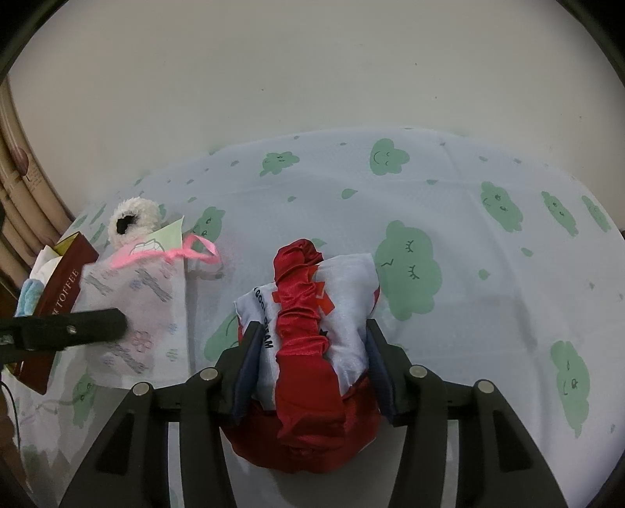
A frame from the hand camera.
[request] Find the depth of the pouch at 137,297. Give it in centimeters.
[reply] 12.8 cm.
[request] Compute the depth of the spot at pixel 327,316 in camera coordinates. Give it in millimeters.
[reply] 102 mm.
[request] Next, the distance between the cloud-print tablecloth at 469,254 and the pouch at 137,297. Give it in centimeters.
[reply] 21.4 cm.
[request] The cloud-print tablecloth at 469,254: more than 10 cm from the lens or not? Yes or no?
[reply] Yes.
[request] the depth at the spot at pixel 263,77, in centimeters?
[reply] 21.5 cm.
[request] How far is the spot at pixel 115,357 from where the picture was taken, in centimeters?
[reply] 11.1 cm.
